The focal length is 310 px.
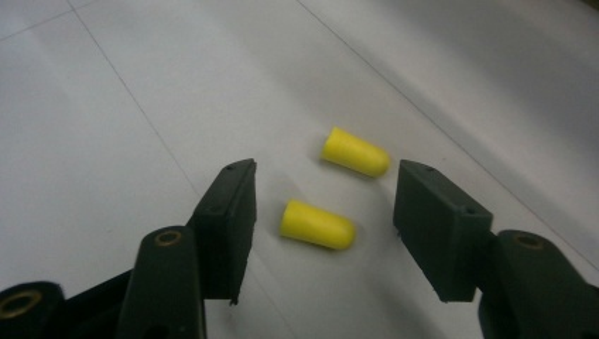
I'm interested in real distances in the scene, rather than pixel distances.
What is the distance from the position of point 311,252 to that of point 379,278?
0.080 ft

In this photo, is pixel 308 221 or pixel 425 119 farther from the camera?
pixel 425 119

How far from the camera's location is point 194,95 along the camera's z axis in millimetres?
132

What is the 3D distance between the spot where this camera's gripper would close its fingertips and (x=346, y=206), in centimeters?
1.1

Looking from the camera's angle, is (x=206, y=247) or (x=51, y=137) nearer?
(x=206, y=247)

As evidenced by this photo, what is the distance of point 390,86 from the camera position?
5.30 inches

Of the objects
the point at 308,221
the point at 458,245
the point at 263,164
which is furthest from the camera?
the point at 263,164

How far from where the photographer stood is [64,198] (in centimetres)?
11.2

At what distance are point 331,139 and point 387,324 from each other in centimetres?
6.4

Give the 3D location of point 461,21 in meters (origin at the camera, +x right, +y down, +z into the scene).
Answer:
(0.080, -0.073, 0.151)

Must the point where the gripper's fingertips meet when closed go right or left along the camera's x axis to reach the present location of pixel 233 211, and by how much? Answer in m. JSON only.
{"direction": "left", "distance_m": 0.023}

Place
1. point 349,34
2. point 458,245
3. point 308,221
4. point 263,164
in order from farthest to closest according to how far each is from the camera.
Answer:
point 349,34
point 263,164
point 308,221
point 458,245

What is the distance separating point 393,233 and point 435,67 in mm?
81

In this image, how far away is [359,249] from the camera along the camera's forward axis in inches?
4.20

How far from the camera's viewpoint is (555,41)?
0.146m

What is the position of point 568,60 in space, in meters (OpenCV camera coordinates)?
(0.125, -0.051, 0.141)

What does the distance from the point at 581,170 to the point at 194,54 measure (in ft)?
0.553

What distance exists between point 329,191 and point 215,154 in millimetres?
47

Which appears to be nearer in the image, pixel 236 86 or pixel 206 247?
pixel 206 247

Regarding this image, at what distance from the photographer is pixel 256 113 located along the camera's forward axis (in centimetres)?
12.8

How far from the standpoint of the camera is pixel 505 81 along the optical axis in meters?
0.136

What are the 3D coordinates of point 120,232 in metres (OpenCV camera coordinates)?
(-0.063, 0.022, 0.108)

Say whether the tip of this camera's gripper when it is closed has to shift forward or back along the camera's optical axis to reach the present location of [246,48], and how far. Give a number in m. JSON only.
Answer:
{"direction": "forward", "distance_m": 0.030}

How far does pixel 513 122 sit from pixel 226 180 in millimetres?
121

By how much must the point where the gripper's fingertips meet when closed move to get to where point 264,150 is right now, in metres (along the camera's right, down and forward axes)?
(-0.022, -0.014, 0.009)

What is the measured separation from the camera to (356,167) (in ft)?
0.363

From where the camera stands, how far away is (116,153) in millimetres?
120
